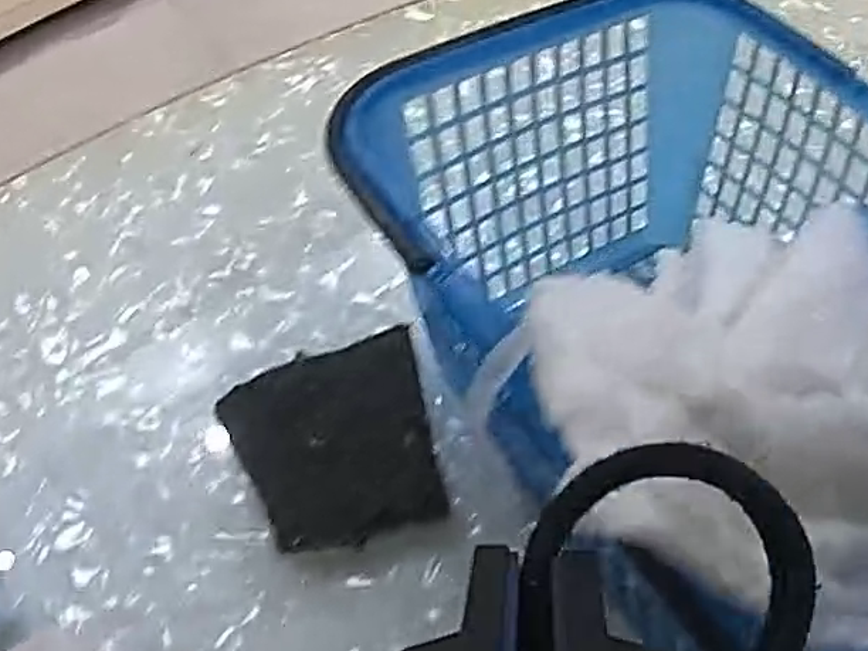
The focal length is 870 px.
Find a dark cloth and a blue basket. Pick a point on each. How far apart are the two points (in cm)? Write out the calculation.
Dark cloth: at (332, 437), depth ≈ 34.4 cm
Blue basket: at (569, 135), depth ≈ 34.7 cm
Gap in the image plane ≈ 15.5 cm
Depth gap = 34.7 − 34.4 = 0.3 cm
Straight-line distance = √(gap in the image plane² + depth gap²) = √(15.5² + 0.3²) = 15.5 cm
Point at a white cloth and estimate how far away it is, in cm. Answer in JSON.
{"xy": [766, 346], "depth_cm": 24.3}
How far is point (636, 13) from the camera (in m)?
0.326
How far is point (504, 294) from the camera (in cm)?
38.1
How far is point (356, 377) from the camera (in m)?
0.362
